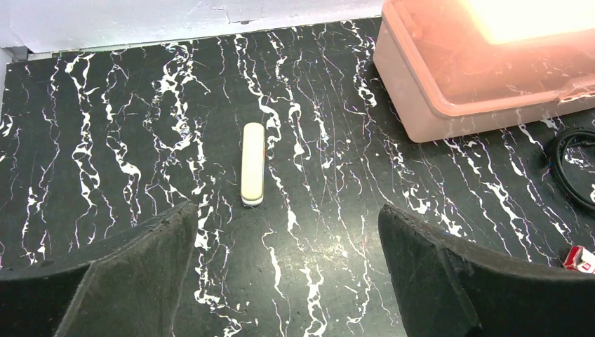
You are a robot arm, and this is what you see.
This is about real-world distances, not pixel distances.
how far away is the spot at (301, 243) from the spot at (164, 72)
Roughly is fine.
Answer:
Just about 36 centimetres.
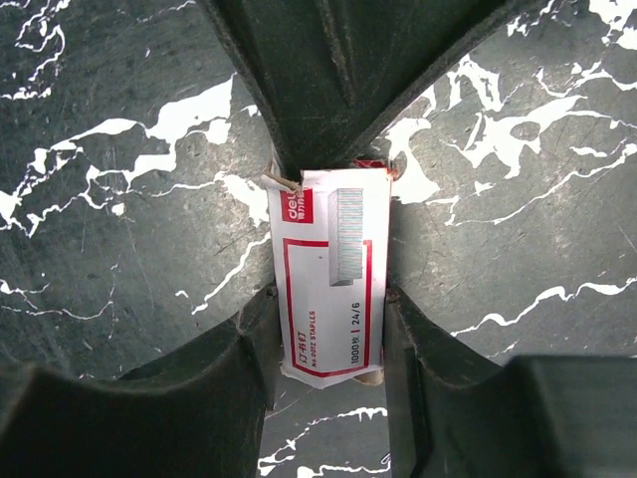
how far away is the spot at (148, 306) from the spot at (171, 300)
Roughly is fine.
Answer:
Just about 1 centimetre.
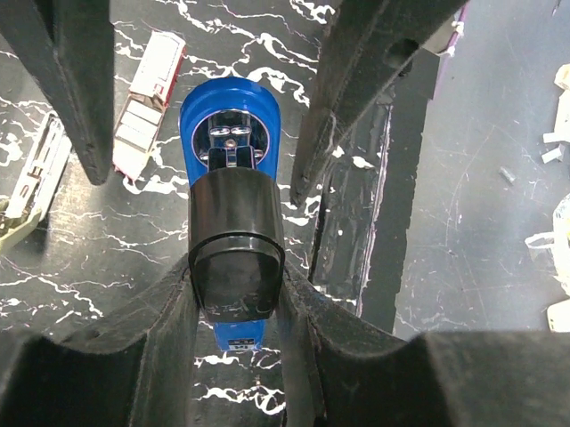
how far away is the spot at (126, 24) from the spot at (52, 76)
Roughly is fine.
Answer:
Just about 32 centimetres.
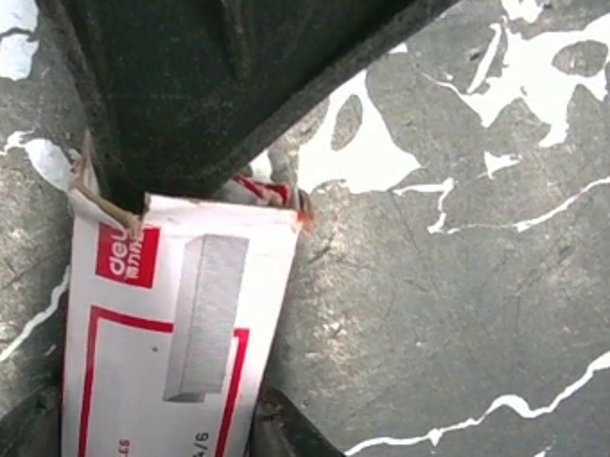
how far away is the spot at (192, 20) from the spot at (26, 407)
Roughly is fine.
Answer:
Just about 7 centimetres.
